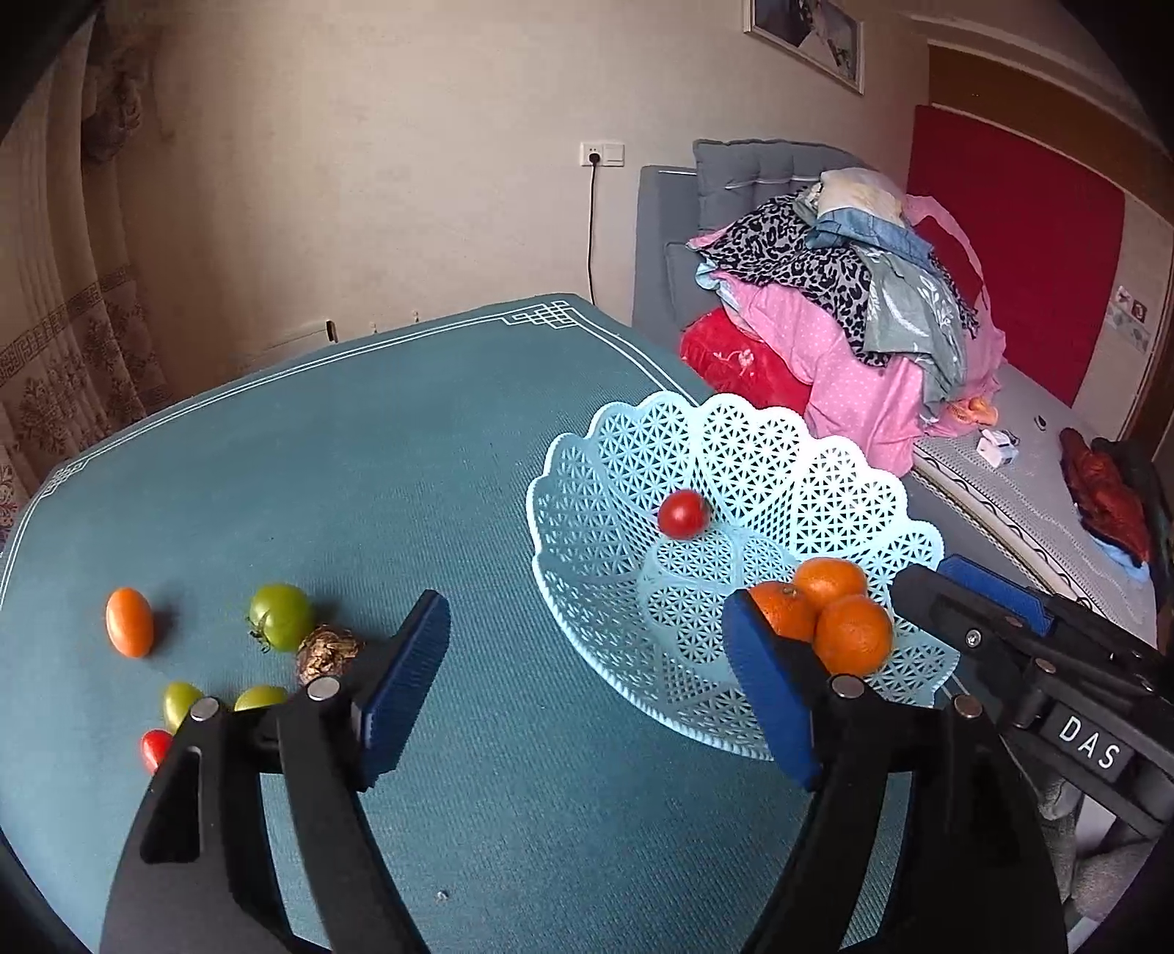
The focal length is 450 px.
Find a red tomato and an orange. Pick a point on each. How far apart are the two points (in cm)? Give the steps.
Red tomato: pixel (682, 514), depth ≈ 23.0 cm
Orange: pixel (853, 630), depth ≈ 15.9 cm
Gap across the image ≈ 7.8 cm
Depth gap = 23.0 - 15.9 = 7.1 cm
Straight-line distance = sqrt(gap across the image^2 + depth gap^2) = sqrt(7.8^2 + 7.1^2) = 10.5 cm
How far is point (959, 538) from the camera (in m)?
0.797
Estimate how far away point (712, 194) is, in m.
1.336
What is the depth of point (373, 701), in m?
0.070
